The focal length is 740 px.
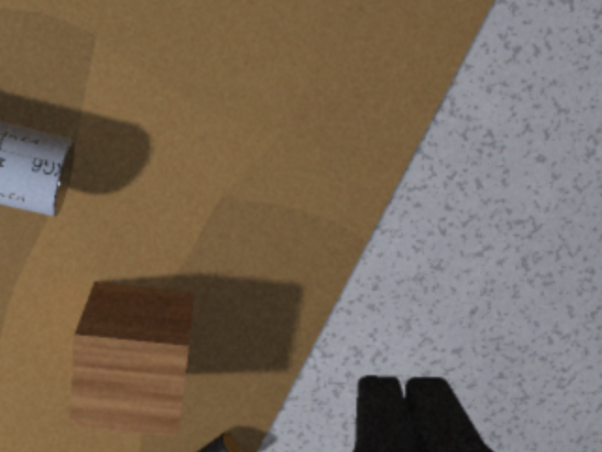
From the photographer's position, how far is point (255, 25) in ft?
0.781

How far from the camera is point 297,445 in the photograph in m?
0.308

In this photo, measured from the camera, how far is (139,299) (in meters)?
0.263

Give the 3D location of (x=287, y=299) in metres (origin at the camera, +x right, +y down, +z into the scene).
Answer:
(-0.005, 0.028, 0.279)

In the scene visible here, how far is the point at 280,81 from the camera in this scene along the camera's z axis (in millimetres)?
246

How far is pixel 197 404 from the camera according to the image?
295 mm

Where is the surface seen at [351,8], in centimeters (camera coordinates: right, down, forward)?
(1.6, -7.0, 23.9)

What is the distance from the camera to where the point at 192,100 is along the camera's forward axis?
246mm

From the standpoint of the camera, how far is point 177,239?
0.266m

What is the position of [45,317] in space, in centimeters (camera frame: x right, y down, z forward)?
(-9.5, 3.4, 27.4)

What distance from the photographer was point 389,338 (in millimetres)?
291

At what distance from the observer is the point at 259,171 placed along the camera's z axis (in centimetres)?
25.8
